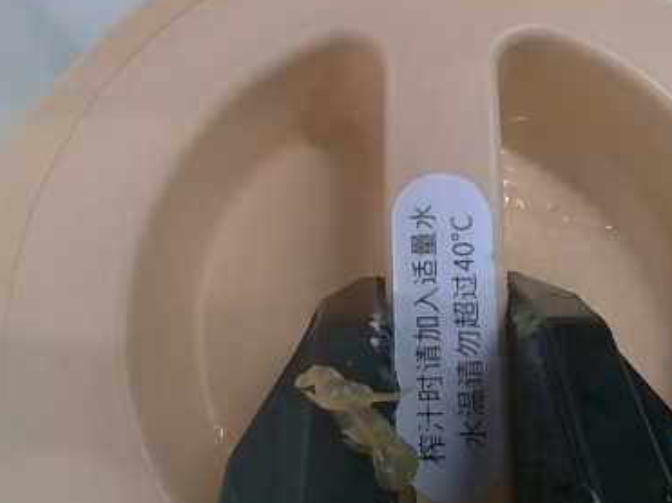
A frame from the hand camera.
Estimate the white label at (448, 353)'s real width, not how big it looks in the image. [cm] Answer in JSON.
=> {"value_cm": 1.3}
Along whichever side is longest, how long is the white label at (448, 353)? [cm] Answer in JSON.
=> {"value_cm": 4.1}
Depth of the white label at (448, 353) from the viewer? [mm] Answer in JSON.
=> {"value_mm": 86}
